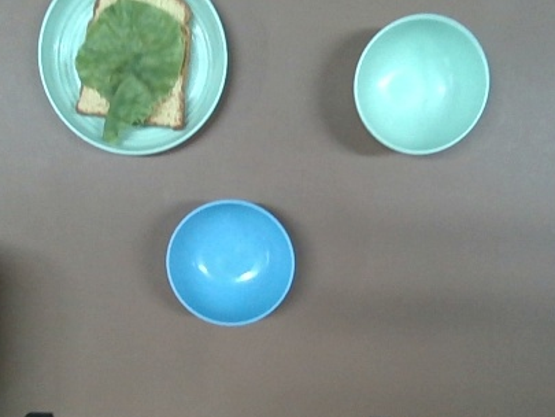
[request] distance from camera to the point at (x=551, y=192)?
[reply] 0.620 meters
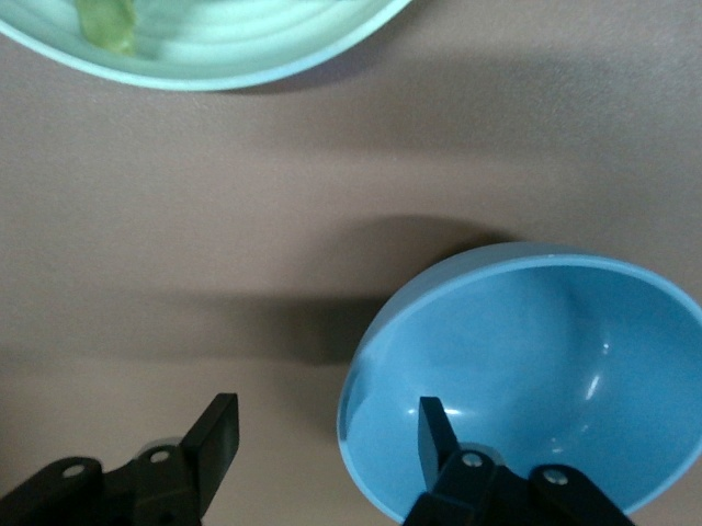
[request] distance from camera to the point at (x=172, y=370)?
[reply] 0.209 meters
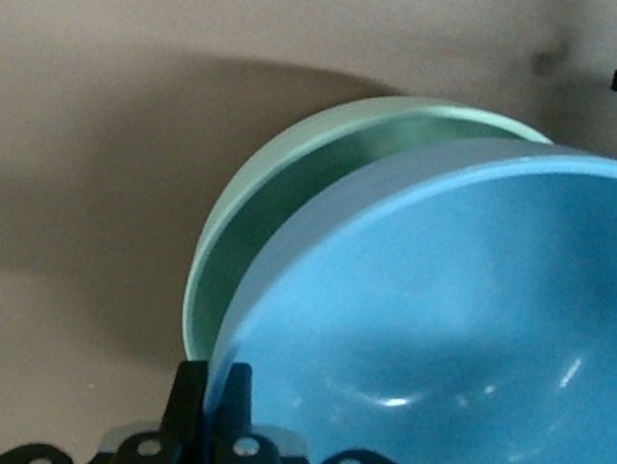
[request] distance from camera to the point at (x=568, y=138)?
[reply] 0.247 meters
